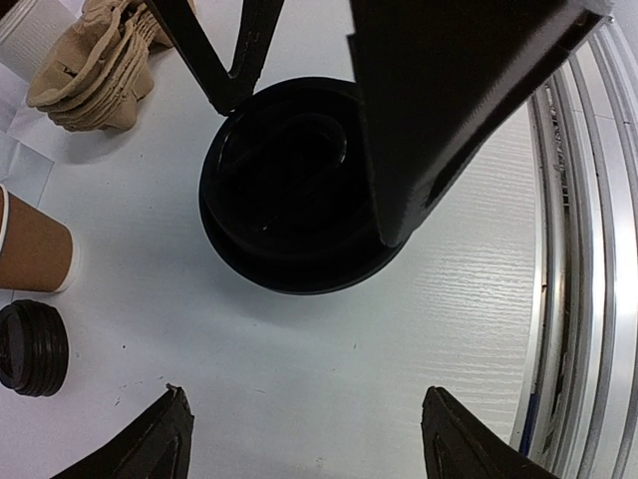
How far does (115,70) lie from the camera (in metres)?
0.227

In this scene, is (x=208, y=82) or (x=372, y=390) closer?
(x=208, y=82)

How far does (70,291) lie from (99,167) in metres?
0.124

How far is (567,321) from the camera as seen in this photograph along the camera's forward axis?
6.85 inches

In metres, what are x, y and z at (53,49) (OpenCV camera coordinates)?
(-0.249, -0.179, 0.231)

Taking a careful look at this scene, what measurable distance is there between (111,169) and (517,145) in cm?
34.2

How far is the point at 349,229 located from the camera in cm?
10.4

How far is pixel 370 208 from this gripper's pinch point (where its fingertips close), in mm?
65

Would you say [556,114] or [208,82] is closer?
[208,82]

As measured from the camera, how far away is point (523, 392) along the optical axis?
0.168 metres

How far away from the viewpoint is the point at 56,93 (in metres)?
0.198

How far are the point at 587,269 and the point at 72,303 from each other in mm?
399

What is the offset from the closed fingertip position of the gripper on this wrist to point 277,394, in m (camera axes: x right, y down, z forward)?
(-0.019, 0.046, 0.099)

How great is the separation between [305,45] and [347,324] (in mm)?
228

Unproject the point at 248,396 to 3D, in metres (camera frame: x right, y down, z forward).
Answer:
(-0.038, 0.103, 0.195)

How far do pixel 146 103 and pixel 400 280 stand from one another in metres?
0.286

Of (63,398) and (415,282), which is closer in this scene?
(415,282)

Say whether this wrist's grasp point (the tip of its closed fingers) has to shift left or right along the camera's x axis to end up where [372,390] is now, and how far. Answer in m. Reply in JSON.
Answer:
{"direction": "right", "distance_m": 0.037}

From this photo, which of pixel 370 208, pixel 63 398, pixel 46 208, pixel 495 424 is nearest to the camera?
pixel 370 208

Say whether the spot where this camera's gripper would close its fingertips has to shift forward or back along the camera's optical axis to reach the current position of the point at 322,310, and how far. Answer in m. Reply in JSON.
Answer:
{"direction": "forward", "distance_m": 0.107}

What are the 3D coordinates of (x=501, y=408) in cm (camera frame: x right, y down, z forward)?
(11.2, 10.1, 15.8)

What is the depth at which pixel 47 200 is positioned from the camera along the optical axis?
30.3cm

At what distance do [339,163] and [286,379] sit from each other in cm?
14.1

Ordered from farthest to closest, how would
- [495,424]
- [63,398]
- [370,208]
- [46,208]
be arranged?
[46,208] > [63,398] > [495,424] > [370,208]

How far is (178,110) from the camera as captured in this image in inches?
10.96

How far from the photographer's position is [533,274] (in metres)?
0.174

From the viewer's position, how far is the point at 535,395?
169 millimetres
